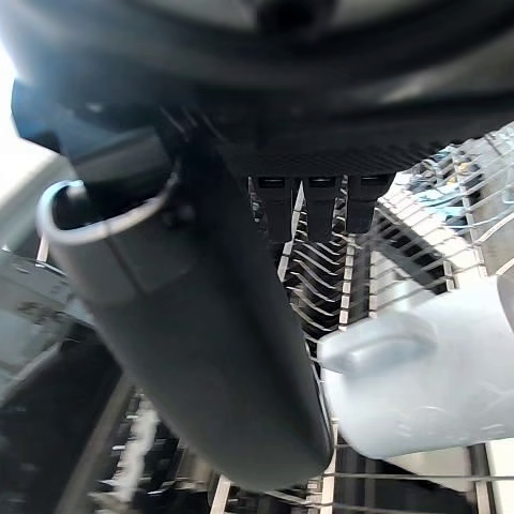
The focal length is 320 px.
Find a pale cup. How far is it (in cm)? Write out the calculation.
Location: (452, 376)
Endpoints: (424, 302), (471, 445)
Size in the image = sqrt((471 - 424)**2 + (445 - 302)**2) = 151 px
Real size ~ 8.4 cm
Distance from the camera = focal length * real size / size in the image = 320 * 8.4 / 151 = 17.8 cm
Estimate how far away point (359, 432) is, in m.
0.20
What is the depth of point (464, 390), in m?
0.17
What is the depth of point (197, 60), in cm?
4.5
